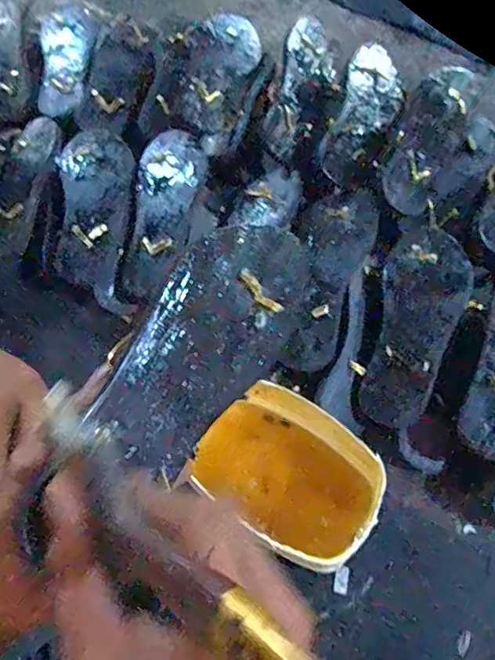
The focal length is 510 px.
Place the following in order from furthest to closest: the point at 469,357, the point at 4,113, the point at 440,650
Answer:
1. the point at 4,113
2. the point at 469,357
3. the point at 440,650

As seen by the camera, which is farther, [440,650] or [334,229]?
[334,229]

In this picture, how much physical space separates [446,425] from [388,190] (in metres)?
0.282

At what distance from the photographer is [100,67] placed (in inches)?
30.14

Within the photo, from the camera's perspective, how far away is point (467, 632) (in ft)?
1.573

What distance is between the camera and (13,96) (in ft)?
2.474

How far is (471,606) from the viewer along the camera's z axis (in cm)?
49.3

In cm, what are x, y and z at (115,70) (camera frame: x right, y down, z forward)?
(-19.7, -38.8, 76.4)

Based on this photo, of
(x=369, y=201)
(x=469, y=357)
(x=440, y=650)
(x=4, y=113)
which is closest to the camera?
(x=440, y=650)

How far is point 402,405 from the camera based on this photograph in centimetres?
55.3

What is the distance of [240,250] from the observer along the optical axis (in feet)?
2.068

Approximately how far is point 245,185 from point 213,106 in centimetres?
12.3

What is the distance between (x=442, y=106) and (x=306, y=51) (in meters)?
0.195

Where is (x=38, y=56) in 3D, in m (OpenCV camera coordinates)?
(-0.319, -0.417, 0.780)

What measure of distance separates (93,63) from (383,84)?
1.402 feet

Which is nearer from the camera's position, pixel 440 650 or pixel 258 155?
pixel 440 650

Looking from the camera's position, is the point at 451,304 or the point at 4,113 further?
the point at 4,113

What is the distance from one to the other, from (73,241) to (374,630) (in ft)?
1.769

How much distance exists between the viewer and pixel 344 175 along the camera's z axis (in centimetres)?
63.7

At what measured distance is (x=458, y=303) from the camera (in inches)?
22.14

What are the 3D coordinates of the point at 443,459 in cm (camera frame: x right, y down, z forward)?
(20.9, 13.8, 54.3)

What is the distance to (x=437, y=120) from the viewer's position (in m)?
0.638

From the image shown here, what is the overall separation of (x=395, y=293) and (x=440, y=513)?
240mm
